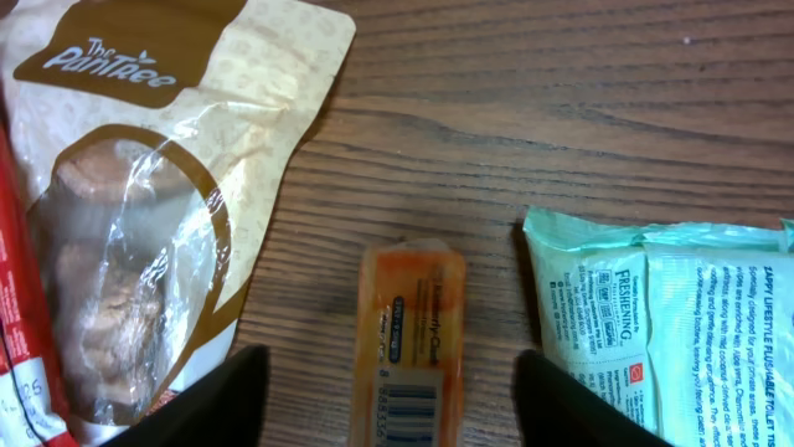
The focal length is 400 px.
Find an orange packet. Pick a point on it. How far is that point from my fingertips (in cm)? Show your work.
Where the fingertips would meet: pixel (392, 370), depth ≈ 9.5 cm
Orange packet: pixel (406, 411), depth ≈ 9.0 cm
Forward = object depth − fingertip depth = 9.0 − 9.5 = -0.5 cm
Right of the fingertips ≈ 0.3 cm
Down from the fingertips ≈ 0.7 cm
Distance = √(forward² + right² + down²) = √((-0.5)² + 0.3² + 0.7²) = 0.9 cm
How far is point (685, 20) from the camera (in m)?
0.140
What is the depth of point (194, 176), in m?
0.136
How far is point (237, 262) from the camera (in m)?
0.147
